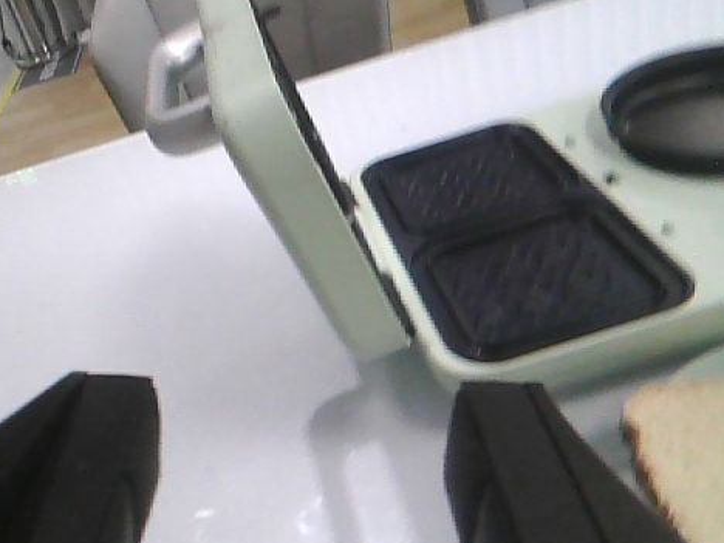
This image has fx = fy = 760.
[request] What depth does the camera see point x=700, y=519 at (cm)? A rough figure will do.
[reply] 37
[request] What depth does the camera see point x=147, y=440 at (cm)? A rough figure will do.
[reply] 10
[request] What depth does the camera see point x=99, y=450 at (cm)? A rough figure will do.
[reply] 9
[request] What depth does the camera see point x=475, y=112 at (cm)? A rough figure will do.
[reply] 72
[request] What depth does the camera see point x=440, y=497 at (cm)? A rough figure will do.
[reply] 41
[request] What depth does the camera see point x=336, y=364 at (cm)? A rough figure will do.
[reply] 50
